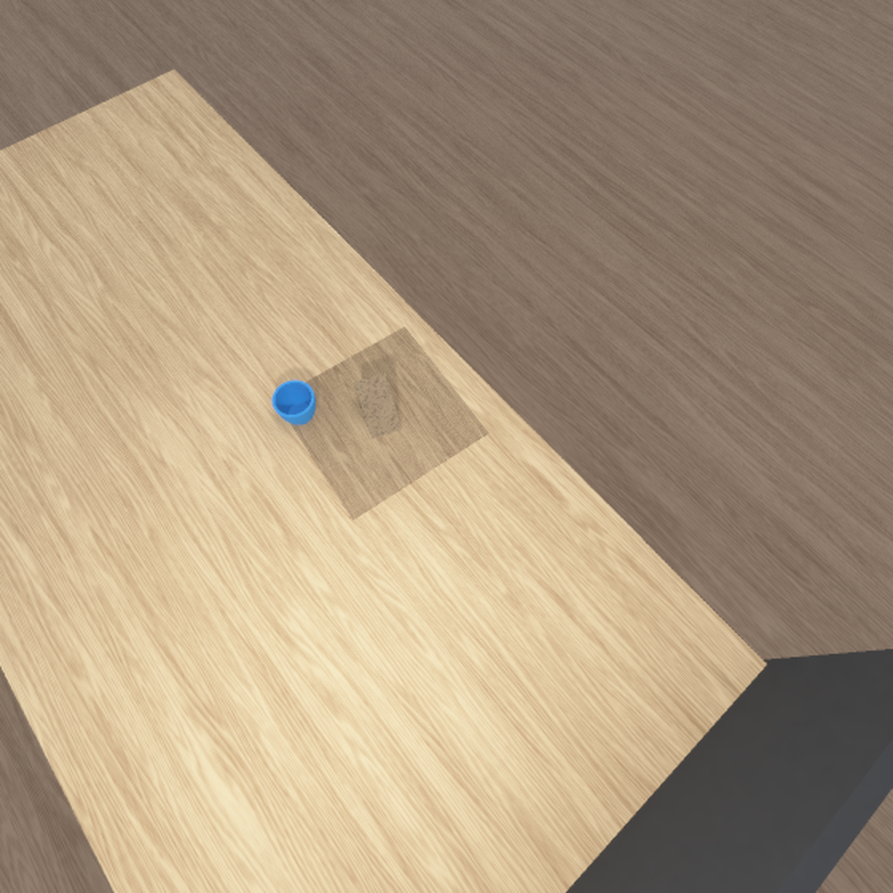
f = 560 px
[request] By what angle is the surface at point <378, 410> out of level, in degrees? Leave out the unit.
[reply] 50
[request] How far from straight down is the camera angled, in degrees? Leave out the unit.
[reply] 23
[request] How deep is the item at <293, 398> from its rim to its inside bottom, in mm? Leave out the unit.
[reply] 50
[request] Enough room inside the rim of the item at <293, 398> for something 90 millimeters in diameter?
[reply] no
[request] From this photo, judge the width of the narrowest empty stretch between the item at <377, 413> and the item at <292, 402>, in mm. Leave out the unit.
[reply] 68
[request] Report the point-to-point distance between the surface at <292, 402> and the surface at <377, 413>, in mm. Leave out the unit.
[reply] 153
